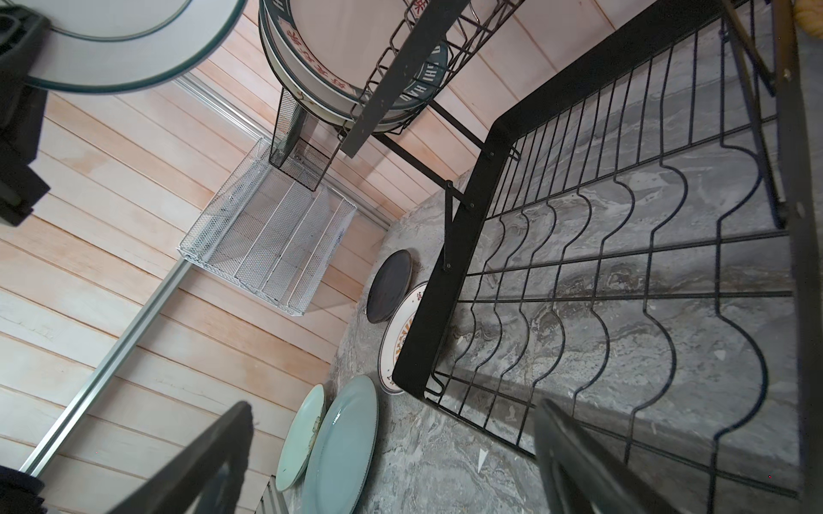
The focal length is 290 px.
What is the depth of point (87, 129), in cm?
68.3
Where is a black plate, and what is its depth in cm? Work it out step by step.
Pixel: (392, 279)
Endpoints: (375, 323), (404, 249)
Size in pixels = sqrt((404 - 375)**2 + (323 - 249)**2) = 79 px
Physical size ~ 17.3 cm
Distance = focal length * physical size / size in pixels = 290 * 17.3 / 79 = 63.5 cm
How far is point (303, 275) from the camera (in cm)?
74.0
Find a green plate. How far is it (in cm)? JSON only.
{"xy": [344, 445], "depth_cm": 48.5}
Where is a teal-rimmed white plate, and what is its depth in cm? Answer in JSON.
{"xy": [301, 436], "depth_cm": 64.9}
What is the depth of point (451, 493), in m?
0.283
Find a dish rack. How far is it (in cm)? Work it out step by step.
Pixel: (264, 236)
Endpoints: (236, 286), (306, 188)
Size in pixels = sqrt((306 - 236)**2 + (286 - 188)**2) = 120 px
Physical size ~ 28.6 cm
Distance = focal length * physical size / size in pixels = 290 * 28.6 / 120 = 69.1 cm
